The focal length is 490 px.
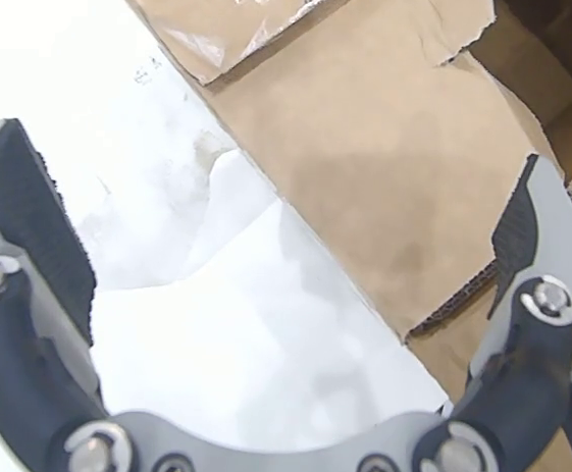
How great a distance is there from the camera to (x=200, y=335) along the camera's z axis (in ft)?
1.15

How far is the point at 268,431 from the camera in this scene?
349 millimetres

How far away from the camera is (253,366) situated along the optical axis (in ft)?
1.15

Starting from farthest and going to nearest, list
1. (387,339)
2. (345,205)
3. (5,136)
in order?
(387,339), (345,205), (5,136)

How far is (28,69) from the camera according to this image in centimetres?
35.7

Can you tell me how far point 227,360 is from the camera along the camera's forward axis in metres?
0.35

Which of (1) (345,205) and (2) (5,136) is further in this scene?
(1) (345,205)

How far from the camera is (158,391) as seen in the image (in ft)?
1.15

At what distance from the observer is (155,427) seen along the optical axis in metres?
0.07

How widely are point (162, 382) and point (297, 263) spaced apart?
4.78 inches

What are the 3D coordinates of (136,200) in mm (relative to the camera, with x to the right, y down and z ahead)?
(-109, -25, 354)

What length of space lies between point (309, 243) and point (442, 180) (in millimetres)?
173

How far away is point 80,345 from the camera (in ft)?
0.31

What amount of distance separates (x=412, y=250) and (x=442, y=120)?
0.05m

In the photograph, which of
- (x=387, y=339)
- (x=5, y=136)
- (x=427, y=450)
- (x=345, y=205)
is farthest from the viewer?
(x=387, y=339)

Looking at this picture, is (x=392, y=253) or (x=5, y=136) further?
(x=392, y=253)

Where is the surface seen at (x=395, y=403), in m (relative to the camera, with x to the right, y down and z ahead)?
(0.072, 0.108, 0.345)

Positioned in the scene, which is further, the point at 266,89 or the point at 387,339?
the point at 387,339

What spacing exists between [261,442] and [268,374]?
0.04 meters

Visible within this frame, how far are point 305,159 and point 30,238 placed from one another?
110mm

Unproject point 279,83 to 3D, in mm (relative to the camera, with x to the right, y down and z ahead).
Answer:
(-2, -60, 186)

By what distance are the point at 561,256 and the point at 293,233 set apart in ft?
0.84

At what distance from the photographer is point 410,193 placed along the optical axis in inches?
7.23
